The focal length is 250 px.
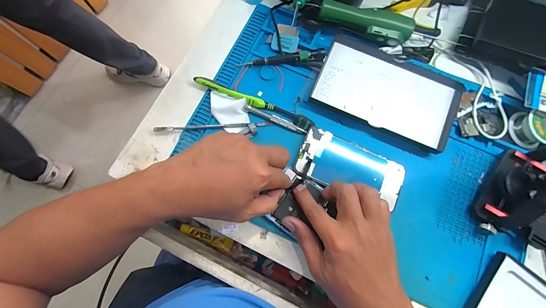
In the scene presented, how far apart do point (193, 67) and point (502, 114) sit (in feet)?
1.524

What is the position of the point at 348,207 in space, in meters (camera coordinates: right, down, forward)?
(0.082, 0.058, 0.273)

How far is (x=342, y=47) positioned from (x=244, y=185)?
0.895 ft

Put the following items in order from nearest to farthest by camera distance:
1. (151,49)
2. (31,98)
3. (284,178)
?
(284,178) < (31,98) < (151,49)

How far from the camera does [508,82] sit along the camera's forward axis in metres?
0.401

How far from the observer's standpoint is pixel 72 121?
1.210m

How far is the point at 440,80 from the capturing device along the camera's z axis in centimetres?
38.2

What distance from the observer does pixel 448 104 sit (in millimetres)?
370

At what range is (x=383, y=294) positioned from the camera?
0.258 metres

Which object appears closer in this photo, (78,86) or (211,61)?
(211,61)

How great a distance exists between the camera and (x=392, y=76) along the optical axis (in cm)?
37.6

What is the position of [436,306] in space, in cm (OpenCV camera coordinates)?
(20.1, 18.6, 31.2)

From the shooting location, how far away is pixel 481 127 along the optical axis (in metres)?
0.363

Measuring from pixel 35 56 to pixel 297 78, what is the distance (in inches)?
54.18

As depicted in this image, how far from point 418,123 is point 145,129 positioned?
392 mm

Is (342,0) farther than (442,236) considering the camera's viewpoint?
Yes

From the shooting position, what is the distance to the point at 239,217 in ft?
0.876

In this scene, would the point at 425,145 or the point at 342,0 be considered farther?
the point at 342,0

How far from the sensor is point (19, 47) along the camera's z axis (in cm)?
108.5

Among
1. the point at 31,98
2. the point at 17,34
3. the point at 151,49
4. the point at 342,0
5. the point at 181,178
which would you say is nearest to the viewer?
the point at 181,178

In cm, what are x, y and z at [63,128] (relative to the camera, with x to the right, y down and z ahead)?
(-99.8, -11.9, 121.3)

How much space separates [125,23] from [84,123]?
0.574m

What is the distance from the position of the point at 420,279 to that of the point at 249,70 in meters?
0.366
